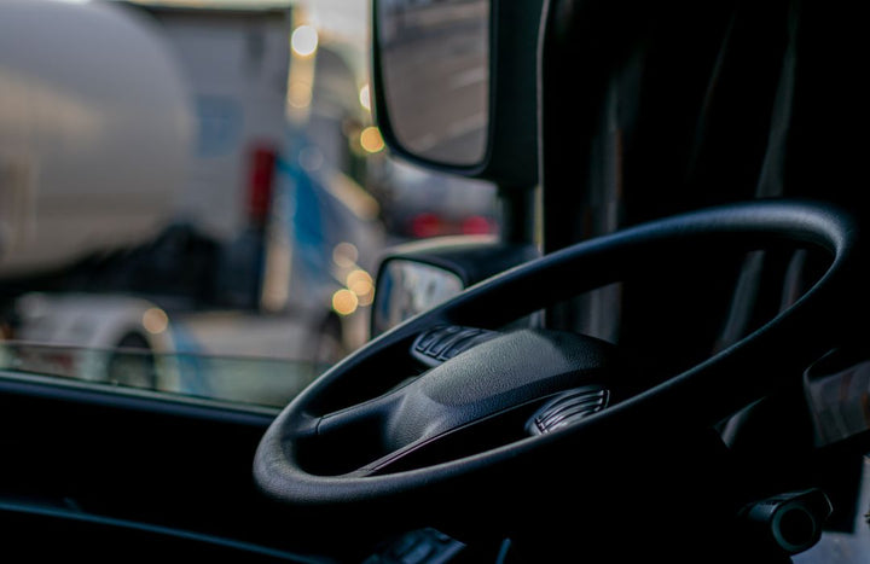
Q1. Range to the steering wheel @ 544,379?
A: 4 ft
B: 14 ft
C: 8 ft
D: 2 ft
A1. A

